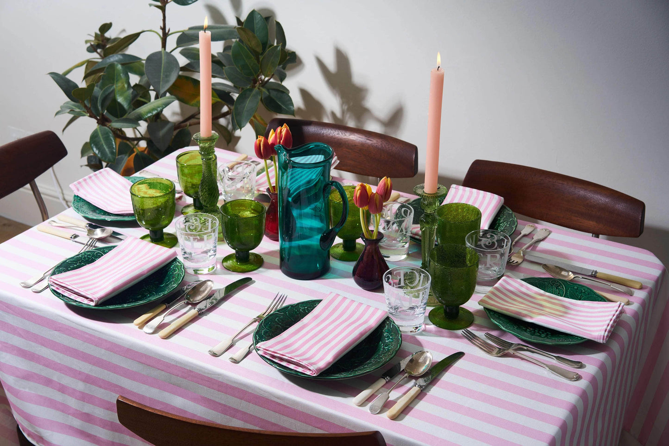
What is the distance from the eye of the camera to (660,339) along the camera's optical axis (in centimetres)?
129

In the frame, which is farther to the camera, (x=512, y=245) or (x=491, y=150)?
(x=491, y=150)

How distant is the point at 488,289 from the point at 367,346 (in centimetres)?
30

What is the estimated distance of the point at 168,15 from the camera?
2.56m

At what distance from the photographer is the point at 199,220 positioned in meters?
1.24

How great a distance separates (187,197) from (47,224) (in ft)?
1.05

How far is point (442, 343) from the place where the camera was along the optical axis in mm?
988

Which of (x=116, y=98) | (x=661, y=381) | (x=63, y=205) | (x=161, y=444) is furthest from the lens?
(x=63, y=205)

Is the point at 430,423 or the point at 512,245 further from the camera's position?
the point at 512,245

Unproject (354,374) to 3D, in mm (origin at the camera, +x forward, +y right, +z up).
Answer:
(872, 29, -220)

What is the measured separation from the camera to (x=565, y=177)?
5.10 feet

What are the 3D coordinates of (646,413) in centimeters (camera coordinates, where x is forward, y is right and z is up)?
(159, 82, -50)

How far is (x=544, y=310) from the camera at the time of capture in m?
1.04

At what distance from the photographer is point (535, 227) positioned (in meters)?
1.37

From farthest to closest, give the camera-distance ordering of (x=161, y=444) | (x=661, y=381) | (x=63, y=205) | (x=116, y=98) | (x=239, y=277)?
(x=63, y=205), (x=116, y=98), (x=661, y=381), (x=239, y=277), (x=161, y=444)

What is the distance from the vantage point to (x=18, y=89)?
3.06m

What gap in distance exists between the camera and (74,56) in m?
2.85

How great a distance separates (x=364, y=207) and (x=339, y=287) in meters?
0.18

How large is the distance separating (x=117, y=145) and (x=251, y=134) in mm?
541

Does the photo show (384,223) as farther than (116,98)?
No

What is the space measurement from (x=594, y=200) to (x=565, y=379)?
720 mm

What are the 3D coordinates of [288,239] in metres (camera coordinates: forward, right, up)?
(1.13, -0.09, -0.03)

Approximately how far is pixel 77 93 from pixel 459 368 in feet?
5.17
